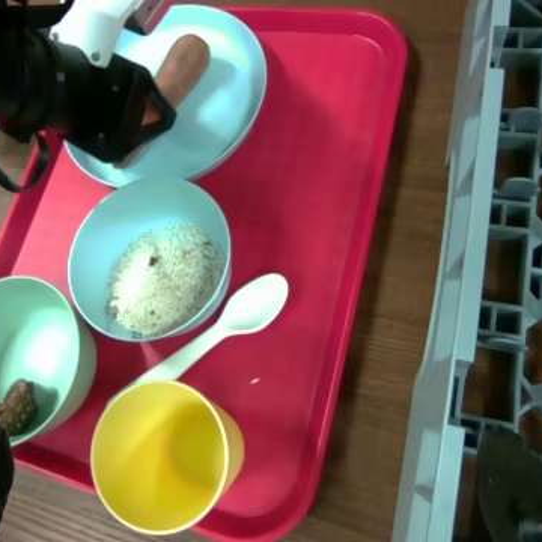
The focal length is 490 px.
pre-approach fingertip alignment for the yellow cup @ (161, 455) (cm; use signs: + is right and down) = [-5.4, 17.2]
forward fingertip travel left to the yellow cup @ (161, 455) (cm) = 16.8
